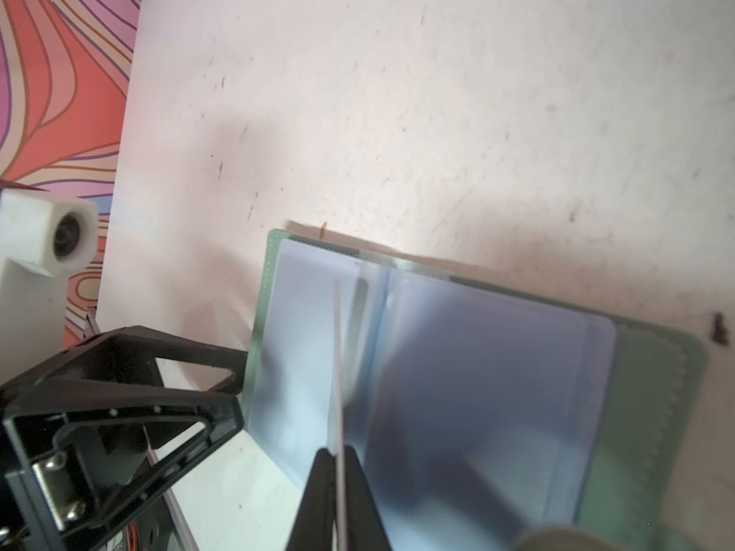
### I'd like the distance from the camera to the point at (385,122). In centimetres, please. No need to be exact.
14 cm

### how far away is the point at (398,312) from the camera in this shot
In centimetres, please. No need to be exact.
12 cm

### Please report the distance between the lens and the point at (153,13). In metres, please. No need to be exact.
0.37 m

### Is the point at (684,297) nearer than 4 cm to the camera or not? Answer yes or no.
no

